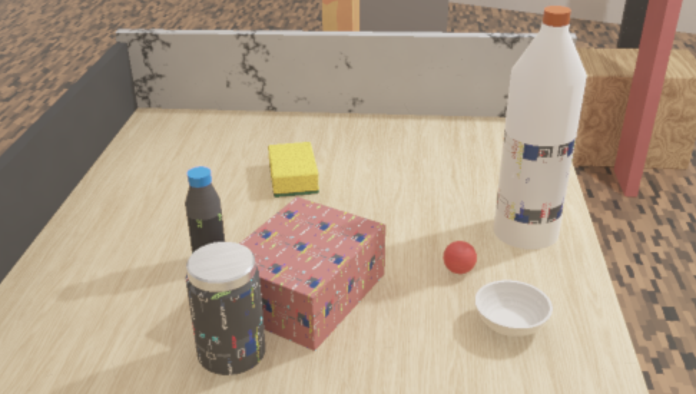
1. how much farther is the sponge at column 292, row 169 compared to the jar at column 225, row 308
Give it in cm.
37.4
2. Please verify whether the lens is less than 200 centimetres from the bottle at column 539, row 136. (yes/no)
yes
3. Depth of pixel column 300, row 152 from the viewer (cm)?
117.7
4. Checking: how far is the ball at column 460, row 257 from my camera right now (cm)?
94.0
